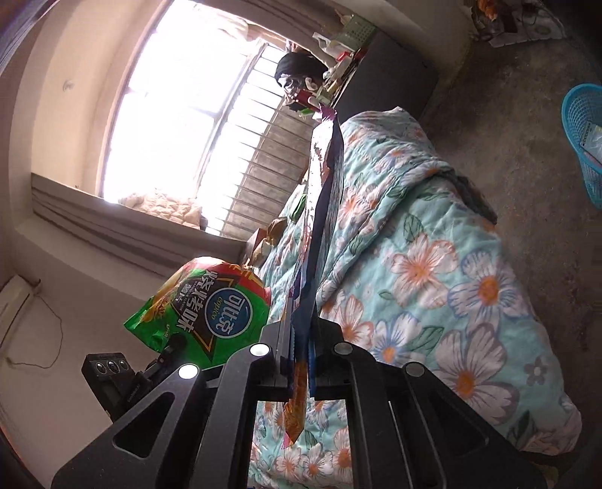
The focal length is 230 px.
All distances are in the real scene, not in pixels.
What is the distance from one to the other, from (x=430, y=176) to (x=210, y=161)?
7.720ft

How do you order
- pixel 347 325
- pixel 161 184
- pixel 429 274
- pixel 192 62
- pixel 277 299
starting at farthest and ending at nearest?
1. pixel 161 184
2. pixel 192 62
3. pixel 277 299
4. pixel 347 325
5. pixel 429 274

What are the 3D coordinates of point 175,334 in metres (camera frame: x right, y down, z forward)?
(-0.151, 0.105, 0.242)

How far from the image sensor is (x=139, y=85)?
5.205ft

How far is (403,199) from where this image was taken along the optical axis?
23.0 centimetres

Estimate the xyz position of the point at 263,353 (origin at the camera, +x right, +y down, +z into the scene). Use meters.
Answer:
(-0.012, 0.037, 0.075)

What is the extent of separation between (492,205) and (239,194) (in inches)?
91.55

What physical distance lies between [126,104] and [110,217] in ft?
5.14

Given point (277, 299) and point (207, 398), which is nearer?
point (207, 398)

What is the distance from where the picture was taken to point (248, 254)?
4.495 feet

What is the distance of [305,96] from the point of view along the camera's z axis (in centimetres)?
102.7

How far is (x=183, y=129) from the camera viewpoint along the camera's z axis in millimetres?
2032

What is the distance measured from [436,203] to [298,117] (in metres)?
2.24

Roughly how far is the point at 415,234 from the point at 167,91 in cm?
271.3

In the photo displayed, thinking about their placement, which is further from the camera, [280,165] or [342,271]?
[280,165]

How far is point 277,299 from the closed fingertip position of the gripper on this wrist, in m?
0.31

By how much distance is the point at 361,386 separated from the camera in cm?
5.8

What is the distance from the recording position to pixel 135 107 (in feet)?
5.63

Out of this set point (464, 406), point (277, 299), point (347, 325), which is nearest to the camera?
point (464, 406)

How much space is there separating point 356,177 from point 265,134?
2097 millimetres

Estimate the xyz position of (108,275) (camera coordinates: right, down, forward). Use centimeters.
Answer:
(-130.2, 18.1, 117.9)

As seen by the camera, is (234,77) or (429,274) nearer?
(429,274)

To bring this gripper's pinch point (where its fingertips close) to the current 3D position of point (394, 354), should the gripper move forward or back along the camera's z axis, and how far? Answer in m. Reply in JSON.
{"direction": "forward", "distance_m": 0.040}

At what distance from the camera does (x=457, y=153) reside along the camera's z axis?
0.67 metres

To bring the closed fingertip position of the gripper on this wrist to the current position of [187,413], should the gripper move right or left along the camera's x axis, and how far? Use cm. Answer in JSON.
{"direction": "left", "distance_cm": 3.3}

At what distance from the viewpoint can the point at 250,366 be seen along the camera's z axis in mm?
68

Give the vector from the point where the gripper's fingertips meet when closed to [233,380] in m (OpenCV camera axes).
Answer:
(-0.021, 0.004, -0.068)
